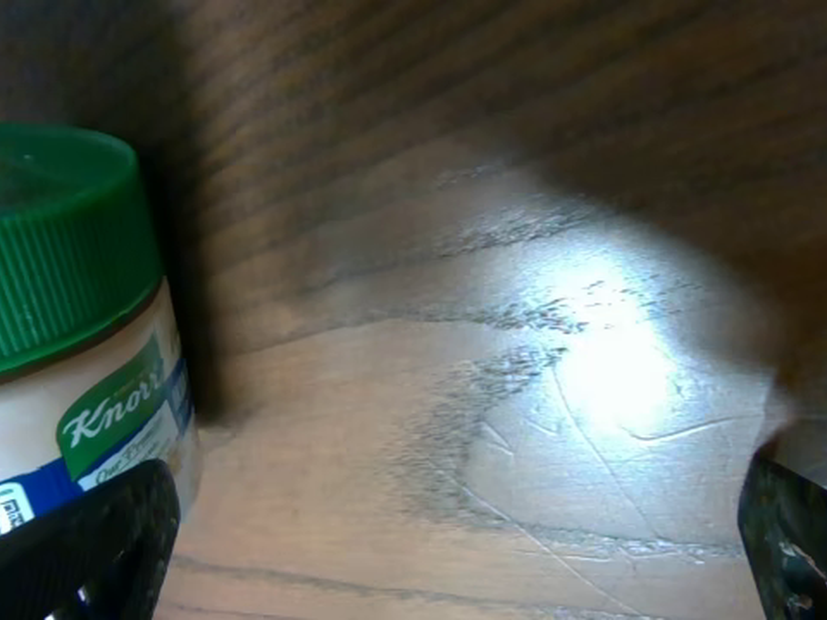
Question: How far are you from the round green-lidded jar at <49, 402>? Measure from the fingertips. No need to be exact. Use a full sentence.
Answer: The Euclidean distance from the gripper fingertips to the round green-lidded jar at <49, 402> is 65mm.

